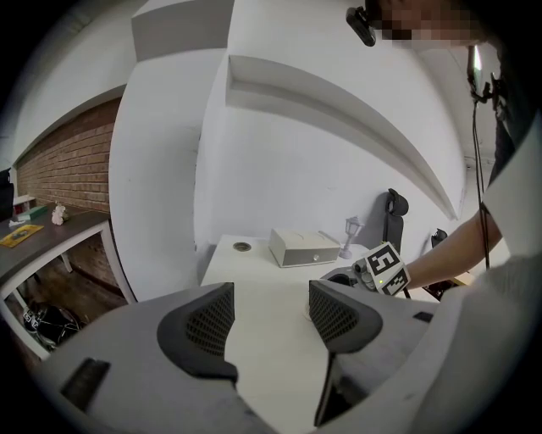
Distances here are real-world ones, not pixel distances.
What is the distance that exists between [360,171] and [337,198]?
23.3cm

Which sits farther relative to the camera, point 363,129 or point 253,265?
point 363,129

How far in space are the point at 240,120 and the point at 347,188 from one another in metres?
0.662

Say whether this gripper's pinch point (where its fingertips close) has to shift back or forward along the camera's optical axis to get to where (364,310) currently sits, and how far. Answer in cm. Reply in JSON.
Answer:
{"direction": "back", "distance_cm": 6.2}

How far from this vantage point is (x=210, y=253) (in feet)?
1.990

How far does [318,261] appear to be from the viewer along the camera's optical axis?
1.406 ft

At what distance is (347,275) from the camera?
0.240 m

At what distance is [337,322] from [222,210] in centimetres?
59.6

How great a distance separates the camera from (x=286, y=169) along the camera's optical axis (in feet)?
1.903

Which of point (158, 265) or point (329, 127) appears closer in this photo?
point (158, 265)

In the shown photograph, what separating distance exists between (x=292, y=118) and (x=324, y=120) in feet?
0.582

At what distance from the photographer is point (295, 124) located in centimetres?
52.3

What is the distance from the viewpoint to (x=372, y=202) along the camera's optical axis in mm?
738

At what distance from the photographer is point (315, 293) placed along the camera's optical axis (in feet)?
0.308

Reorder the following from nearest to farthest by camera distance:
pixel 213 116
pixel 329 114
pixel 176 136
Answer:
pixel 176 136
pixel 213 116
pixel 329 114

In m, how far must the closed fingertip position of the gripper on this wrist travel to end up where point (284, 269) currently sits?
0.295

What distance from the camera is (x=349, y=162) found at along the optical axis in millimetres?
627

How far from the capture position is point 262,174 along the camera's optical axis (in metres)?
0.567

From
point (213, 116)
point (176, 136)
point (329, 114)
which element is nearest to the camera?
point (176, 136)

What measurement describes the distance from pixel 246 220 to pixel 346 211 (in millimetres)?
595

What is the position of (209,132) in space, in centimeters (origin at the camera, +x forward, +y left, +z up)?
(37.1, 21.7, 29.5)

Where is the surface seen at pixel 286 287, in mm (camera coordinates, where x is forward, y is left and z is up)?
(307, -38, -184)

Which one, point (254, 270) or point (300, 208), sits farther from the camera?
point (300, 208)

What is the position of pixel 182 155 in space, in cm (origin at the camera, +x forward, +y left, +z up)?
(31.7, 27.0, 18.6)

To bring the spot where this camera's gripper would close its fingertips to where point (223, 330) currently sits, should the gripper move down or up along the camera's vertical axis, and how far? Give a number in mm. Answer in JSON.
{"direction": "down", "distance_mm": 42}

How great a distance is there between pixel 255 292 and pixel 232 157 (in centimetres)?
52.4

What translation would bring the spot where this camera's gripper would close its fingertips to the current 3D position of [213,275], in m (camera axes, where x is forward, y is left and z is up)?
(0.189, 0.159, -0.097)
